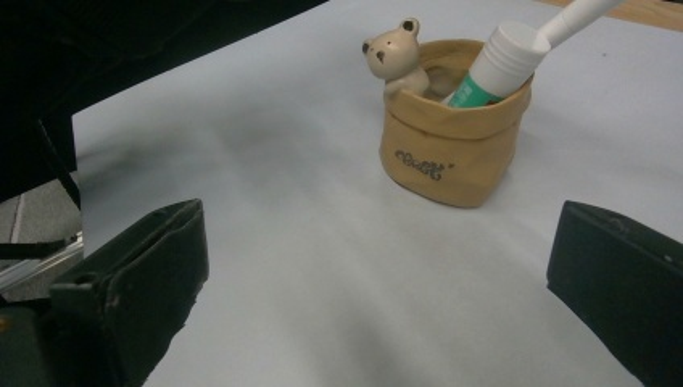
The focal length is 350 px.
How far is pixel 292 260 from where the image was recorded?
0.725ft

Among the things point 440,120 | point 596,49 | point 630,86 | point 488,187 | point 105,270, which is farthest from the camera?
point 596,49

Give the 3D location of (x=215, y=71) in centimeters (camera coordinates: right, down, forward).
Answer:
(-15.3, -14.7, 42.4)

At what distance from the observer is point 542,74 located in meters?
0.296

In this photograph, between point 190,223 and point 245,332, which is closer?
point 190,223

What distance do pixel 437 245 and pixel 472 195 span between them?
0.036 meters

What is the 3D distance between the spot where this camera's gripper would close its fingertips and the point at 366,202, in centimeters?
12.8

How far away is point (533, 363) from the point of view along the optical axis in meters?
0.157

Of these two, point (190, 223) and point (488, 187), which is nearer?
point (190, 223)

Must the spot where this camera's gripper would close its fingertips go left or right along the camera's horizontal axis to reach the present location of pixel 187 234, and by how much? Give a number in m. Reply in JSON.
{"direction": "left", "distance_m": 0.043}

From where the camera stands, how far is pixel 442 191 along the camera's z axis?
21.3 cm

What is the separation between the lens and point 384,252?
0.694 ft

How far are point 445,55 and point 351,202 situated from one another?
0.365 ft

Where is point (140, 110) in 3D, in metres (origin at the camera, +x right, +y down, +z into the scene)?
(-0.226, -0.093, 0.394)

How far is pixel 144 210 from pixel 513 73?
0.901 feet

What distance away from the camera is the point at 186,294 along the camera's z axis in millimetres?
78

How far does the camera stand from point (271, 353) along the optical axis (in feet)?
0.604

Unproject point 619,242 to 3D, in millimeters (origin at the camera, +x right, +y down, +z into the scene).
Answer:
(52, 9, 64)

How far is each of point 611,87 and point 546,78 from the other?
0.046 m

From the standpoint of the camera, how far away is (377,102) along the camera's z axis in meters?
0.315

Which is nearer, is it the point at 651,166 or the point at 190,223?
the point at 190,223

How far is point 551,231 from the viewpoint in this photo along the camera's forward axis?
0.199 m

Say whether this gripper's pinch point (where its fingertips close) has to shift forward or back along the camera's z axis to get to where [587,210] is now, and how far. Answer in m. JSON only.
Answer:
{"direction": "back", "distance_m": 0.039}

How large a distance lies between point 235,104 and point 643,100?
0.347 meters

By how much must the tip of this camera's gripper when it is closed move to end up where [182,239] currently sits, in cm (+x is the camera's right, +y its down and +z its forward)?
(-4.3, 0.4, -3.6)

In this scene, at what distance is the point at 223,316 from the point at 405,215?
0.415ft

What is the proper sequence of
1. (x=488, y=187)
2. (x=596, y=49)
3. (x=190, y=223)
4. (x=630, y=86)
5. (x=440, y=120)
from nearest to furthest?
1. (x=190, y=223)
2. (x=440, y=120)
3. (x=488, y=187)
4. (x=630, y=86)
5. (x=596, y=49)
